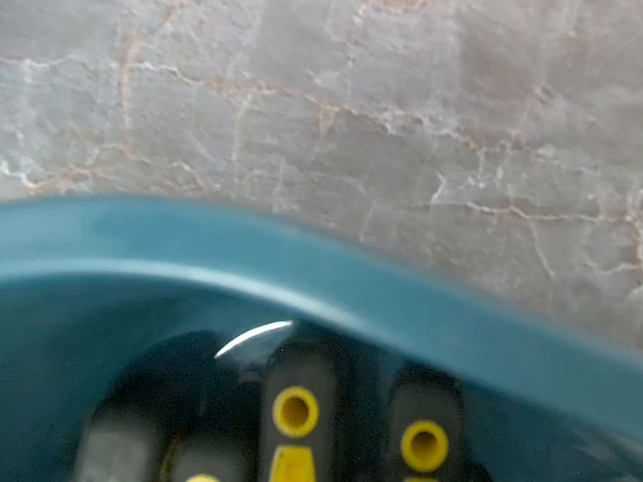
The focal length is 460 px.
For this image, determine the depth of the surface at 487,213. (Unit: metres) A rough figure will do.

The surface at 487,213 sits about 0.09 metres away.

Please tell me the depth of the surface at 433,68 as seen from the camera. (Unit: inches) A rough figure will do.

It's 4 inches away.

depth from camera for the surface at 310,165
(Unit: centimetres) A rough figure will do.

Roughly 10 centimetres.

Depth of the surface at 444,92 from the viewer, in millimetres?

Looks like 97 millimetres.

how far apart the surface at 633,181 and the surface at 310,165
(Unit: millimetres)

Looks like 71 millimetres.

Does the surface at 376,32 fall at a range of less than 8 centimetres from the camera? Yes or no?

No

